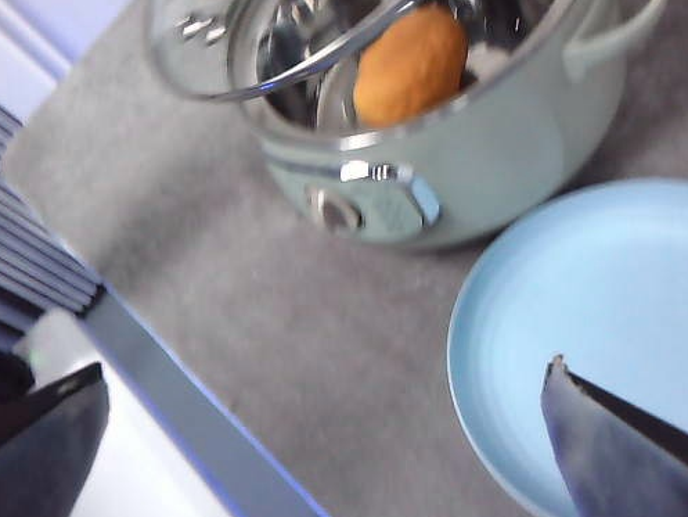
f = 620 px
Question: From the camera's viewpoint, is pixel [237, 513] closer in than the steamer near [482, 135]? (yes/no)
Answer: No.

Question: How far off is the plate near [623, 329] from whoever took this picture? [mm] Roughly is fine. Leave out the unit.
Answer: 360

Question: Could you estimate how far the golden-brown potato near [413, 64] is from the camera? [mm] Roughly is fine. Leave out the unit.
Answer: 394

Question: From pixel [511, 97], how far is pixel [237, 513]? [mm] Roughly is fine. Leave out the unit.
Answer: 313

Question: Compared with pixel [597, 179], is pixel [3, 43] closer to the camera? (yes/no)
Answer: No.

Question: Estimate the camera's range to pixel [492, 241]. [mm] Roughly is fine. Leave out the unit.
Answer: 427

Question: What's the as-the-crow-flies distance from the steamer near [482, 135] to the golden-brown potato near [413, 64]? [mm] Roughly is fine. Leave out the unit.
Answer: 85

